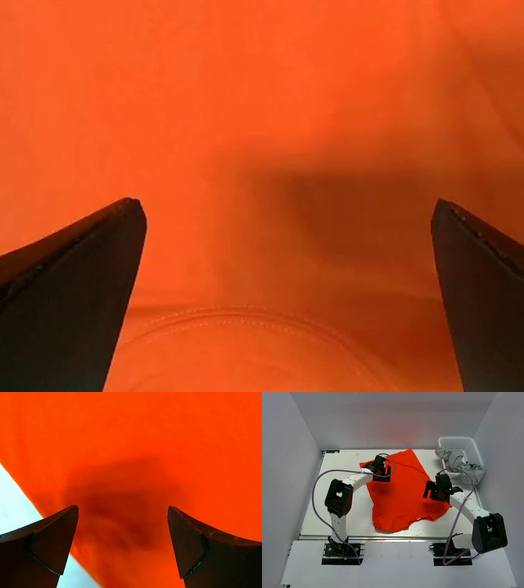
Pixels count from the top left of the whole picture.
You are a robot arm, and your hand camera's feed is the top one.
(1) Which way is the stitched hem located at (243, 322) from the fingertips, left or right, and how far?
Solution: left by 24 millimeters
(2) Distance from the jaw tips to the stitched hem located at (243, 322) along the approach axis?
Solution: approximately 13 millimeters
